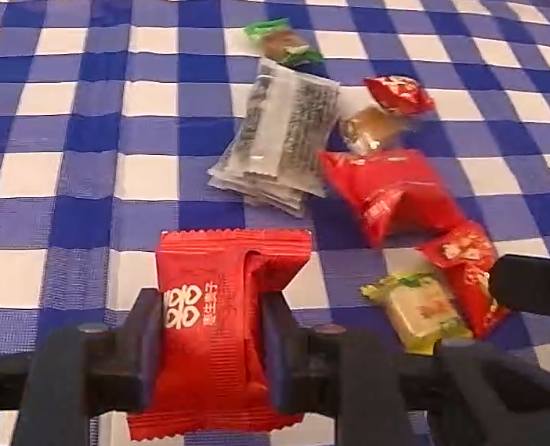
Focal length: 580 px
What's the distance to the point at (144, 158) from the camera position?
10.4 inches
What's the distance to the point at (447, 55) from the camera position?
13.9 inches
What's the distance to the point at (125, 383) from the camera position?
3.7 inches
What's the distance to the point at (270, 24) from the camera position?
13.0 inches
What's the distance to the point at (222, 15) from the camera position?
13.6 inches
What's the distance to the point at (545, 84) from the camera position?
13.8 inches
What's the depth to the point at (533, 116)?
12.8 inches
